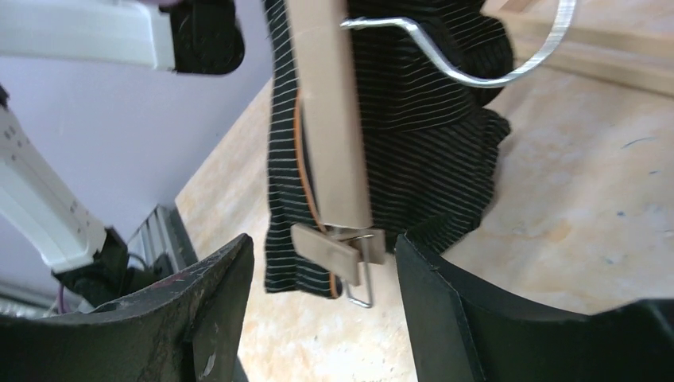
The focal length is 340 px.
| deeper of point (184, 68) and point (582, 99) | point (184, 68) |
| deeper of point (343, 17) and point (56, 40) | point (56, 40) |
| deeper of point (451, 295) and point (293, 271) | point (293, 271) |
